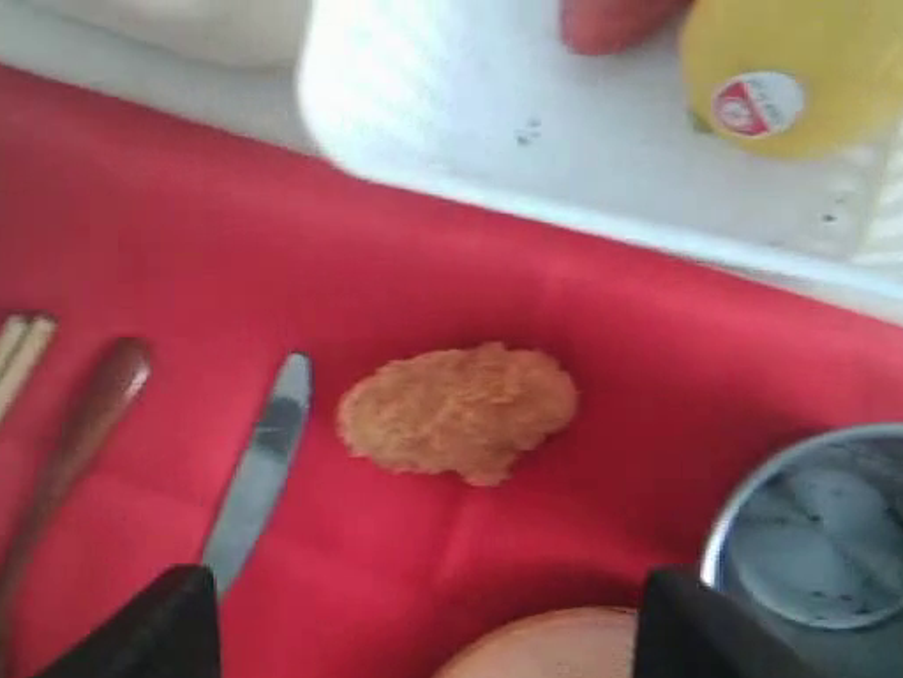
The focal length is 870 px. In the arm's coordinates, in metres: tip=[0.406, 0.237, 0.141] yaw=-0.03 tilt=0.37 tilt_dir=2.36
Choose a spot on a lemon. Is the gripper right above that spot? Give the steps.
Lemon: at (787, 76)
Where the gripper would land: (558, 449)
Error right in the picture ≈ 0.053 m
Error up in the picture ≈ 0.098 m
Picture right, in the arm's axes = (cos(yaw), sin(yaw)) = (cos(-0.03), sin(-0.03)) = (1.000, -0.030)
Picture up, in the arm's axes = (-sin(yaw), cos(yaw)) = (0.030, 1.000)
Move = error right · picture right + error up · picture up = 0.053 · (1.000, -0.030) + 0.098 · (0.030, 1.000) = (0.056, 0.096) m
Target = tip + move = (0.406, 0.237) + (0.056, 0.096) = (0.462, 0.333) m
Distance to move = √(0.056² + 0.096²) = 0.111 m
Lined up (within 0.02 m)? 0.111 ≥ 0.02, so no
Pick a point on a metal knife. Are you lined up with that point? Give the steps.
Metal knife: at (261, 470)
Where the gripper would land: (558, 449)
Error right in the picture ≈ -0.099 m
Error up in the picture ≈ -0.013 m
Picture right, in the arm's axes = (cos(yaw), sin(yaw)) = (cos(-0.03), sin(-0.03)) = (1.000, -0.030)
Picture up, in the arm's axes = (-sin(yaw), cos(yaw)) = (0.030, 1.000)
Move = error right · picture right + error up · picture up = -0.099 · (1.000, -0.030) + (-0.013) · (0.030, 1.000) = (-0.099, -0.010) m
Target = tip + move = (0.406, 0.237) + (-0.099, -0.010) = (0.307, 0.227) m
Distance to move = √((-0.099)² + (-0.010)²) = 0.100 m
Lined up (within 0.02 m)? 0.100 ≥ 0.02, so no
